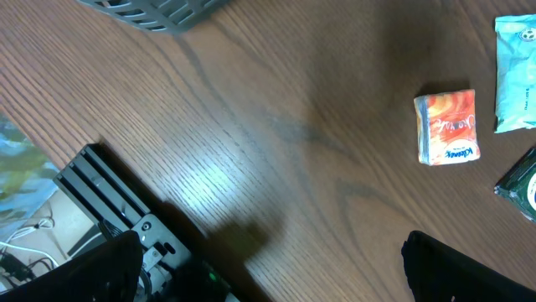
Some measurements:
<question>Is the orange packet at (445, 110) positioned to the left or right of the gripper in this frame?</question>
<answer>right</answer>
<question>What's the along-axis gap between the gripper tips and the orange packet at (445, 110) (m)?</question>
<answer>0.190m</answer>
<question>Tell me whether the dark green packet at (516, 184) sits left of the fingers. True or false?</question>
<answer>false</answer>
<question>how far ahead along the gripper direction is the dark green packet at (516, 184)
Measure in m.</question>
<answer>0.172m</answer>
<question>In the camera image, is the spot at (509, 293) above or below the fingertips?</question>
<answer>below</answer>
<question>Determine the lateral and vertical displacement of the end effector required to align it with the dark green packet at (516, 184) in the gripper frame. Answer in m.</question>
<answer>0.263m right / 0.086m down</answer>
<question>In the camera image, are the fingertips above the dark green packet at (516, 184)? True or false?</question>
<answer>false</answer>
